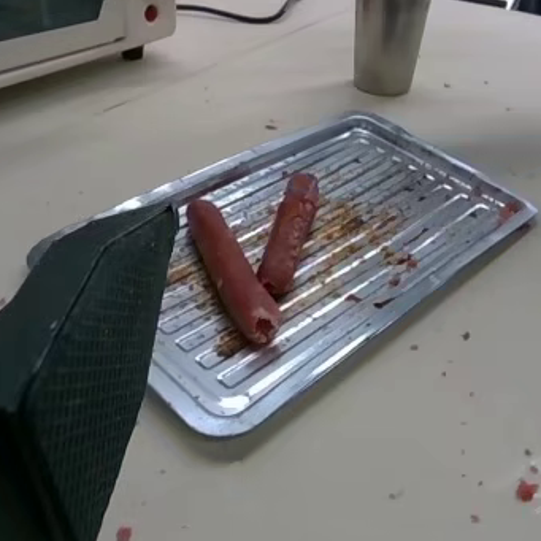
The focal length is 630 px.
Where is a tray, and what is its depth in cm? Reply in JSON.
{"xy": [405, 216], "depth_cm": 33.0}
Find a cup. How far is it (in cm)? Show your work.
Location: (392, 2)
Endpoints: (355, 26), (420, 40)
Size in pixels = sqrt((420 - 355)^2 + (40 - 26)^2) = 66 px
Actual size ≈ 5.3 cm
Depth = focal length * actual size / size in pixels = 630 * 5.3 / 66 = 50.6 cm
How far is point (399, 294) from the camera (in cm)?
27.2
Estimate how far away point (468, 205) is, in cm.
34.6
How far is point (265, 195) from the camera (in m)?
0.336
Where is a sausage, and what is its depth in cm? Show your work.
Location: (251, 306)
Endpoints: (212, 282), (246, 262)
Size in pixels = sqrt((246 - 212)^2 + (282 - 262)^2) = 39 px
Actual size ≈ 1.6 cm
Depth = focal length * actual size / size in pixels = 630 * 1.6 / 39 = 25.8 cm
